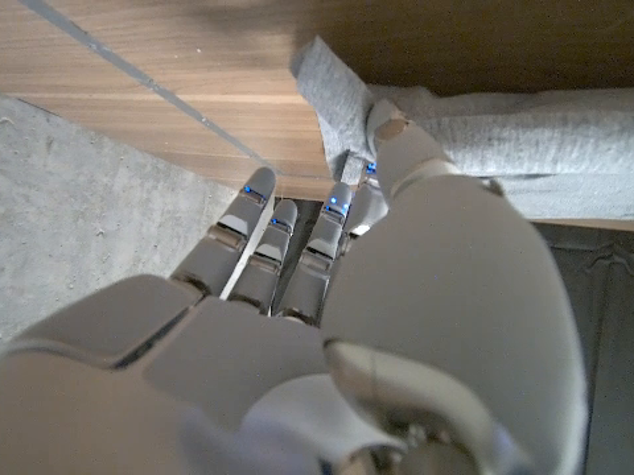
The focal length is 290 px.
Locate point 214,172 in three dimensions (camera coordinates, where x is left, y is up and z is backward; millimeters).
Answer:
(210, 124, -604)

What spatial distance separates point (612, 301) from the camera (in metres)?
0.598

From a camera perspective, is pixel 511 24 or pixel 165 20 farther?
pixel 165 20

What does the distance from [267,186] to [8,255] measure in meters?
0.411

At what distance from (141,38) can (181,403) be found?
24.0cm

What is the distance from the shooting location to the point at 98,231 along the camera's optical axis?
1.497ft

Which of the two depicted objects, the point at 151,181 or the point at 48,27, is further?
the point at 151,181

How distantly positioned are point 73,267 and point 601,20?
585 mm

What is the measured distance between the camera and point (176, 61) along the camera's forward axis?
0.227 meters

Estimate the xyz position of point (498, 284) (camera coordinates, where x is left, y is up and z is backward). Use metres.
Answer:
(-0.030, -0.007, -0.048)

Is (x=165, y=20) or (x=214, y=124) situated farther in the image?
(x=214, y=124)

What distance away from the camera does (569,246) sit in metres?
0.625

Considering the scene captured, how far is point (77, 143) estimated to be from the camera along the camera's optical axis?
417 millimetres

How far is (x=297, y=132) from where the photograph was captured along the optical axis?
334 millimetres

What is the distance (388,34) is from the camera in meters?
0.173

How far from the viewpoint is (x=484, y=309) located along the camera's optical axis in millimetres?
46

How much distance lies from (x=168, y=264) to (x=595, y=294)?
88.6 cm
